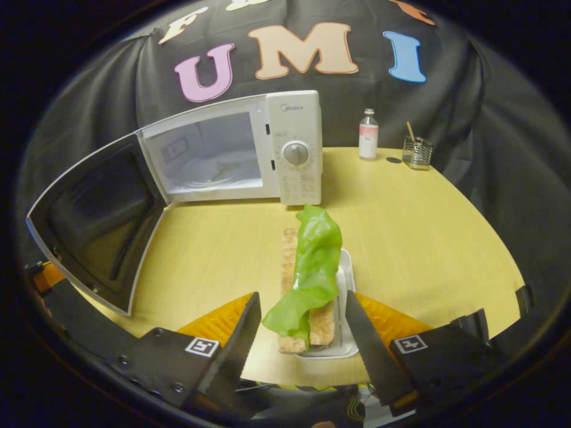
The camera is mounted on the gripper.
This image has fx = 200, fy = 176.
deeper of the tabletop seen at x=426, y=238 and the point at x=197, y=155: point at x=197, y=155
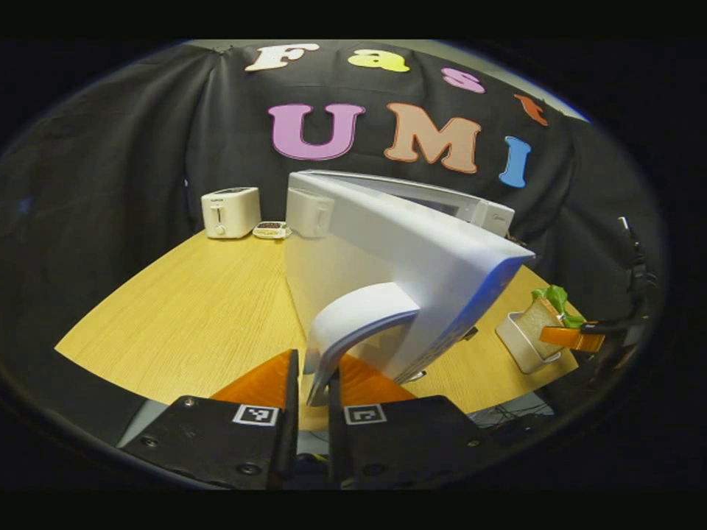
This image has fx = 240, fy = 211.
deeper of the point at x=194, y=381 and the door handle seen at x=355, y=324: point at x=194, y=381
